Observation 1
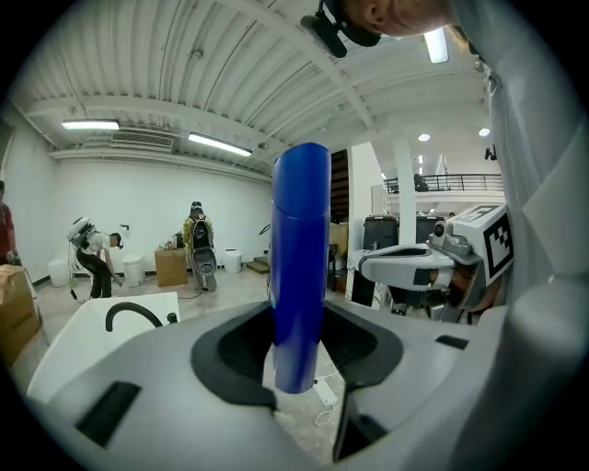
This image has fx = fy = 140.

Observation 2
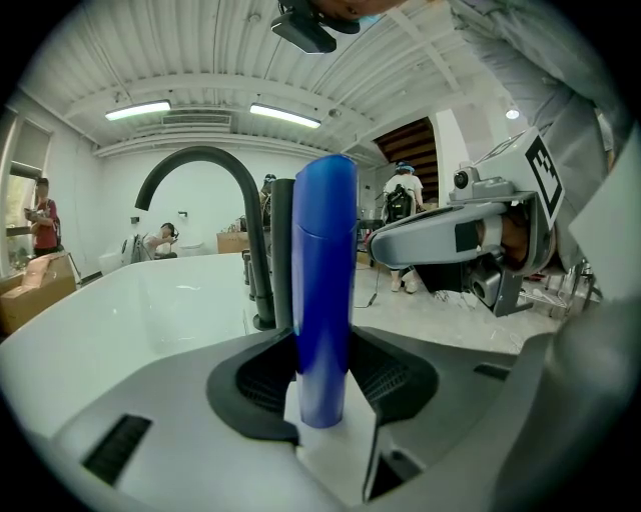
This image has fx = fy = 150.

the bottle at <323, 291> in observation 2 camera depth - 0.2 ft.
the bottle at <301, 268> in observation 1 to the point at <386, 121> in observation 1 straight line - 8.7 ft.
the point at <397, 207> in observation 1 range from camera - 19.5 ft.
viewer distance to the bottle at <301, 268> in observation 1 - 0.2 ft.
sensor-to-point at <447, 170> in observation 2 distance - 5.5 ft.
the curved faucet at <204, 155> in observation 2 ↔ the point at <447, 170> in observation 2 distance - 9.1 ft.
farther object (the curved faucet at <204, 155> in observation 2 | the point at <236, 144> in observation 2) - The point at <236, 144> in observation 2.
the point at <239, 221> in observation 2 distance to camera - 8.7 ft.
